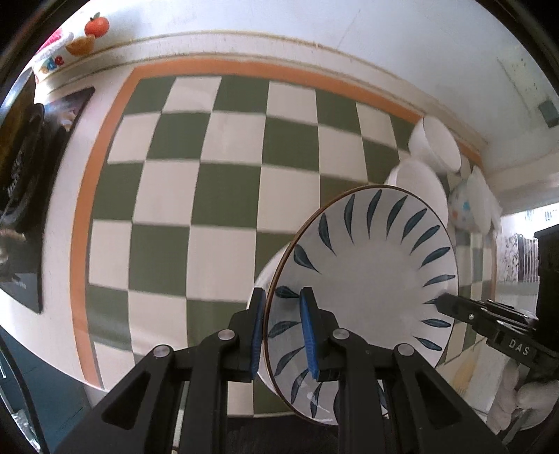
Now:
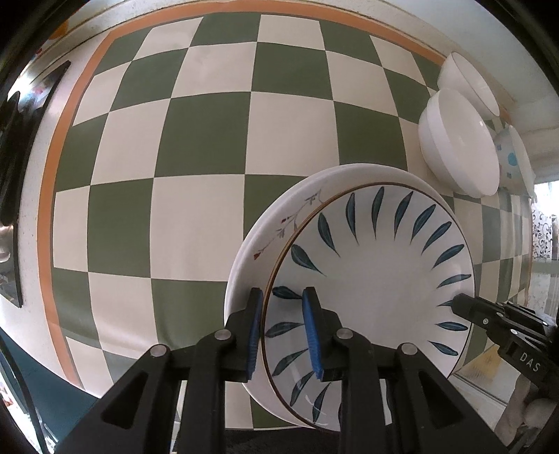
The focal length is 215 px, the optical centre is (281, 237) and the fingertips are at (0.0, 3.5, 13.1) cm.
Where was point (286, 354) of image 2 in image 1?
[285, 353]
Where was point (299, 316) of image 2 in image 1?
[297, 315]
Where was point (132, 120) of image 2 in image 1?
[167, 173]
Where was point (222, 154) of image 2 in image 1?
[241, 213]
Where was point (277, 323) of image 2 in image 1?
[277, 323]
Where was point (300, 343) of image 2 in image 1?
[298, 342]
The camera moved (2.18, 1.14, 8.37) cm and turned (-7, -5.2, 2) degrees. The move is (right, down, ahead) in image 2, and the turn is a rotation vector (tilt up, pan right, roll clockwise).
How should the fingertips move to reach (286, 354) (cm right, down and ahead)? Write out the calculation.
In image 1: (285, 353)
Lens distortion: too large to triangulate
Depth by eye: about 11.9 cm
Right of the camera: about 0.3 cm
Down from the camera: about 7.3 cm
From the fingertips = (right, down, depth) - fingertips = (0.3, 7.3, 11.9) - (0.0, 3.5, 13.1) = (0.3, 3.8, -1.2) cm
Is that point where the fingertips would close? no
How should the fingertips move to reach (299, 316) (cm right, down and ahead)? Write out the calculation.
In image 1: (297, 315)
Lens distortion: too large to triangulate
Depth by eye: about 12.7 cm
Right of the camera: about 1.1 cm
Down from the camera: about 5.0 cm
From the fingertips = (right, down, depth) - fingertips = (1.1, 5.0, 12.7) - (0.0, 3.5, 13.1) = (1.1, 1.5, -0.4) cm
Is that point where the fingertips would close? maybe
